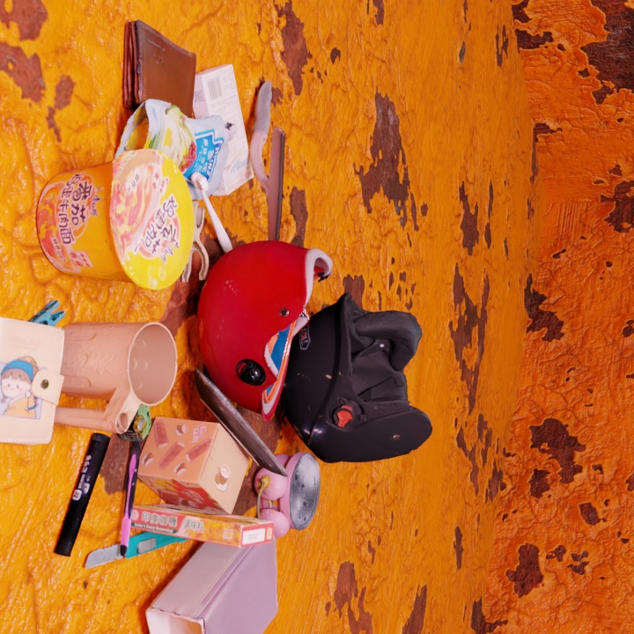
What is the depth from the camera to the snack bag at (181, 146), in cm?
96.3
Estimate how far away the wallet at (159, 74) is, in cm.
95.1
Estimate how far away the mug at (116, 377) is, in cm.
81.4
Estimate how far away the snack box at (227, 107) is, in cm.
107.3
